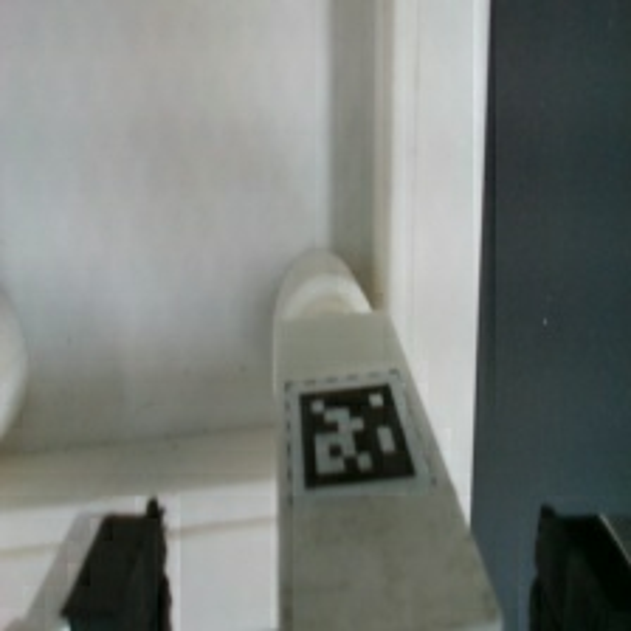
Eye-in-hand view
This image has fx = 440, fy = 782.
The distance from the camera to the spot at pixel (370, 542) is 3 in.
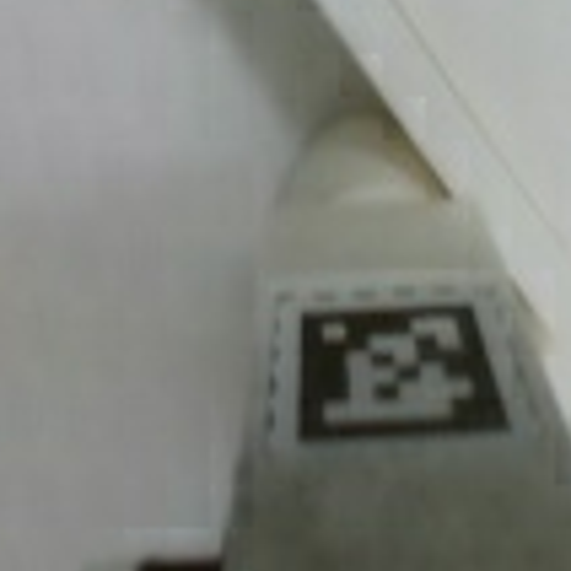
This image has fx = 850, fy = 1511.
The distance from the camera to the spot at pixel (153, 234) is 6 in.
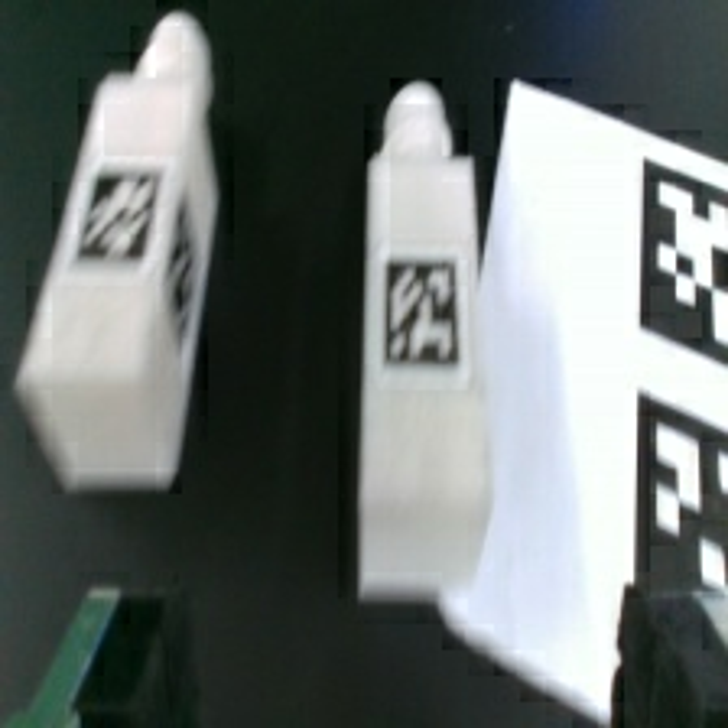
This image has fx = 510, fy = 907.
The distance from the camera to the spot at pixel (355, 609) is 5 in.
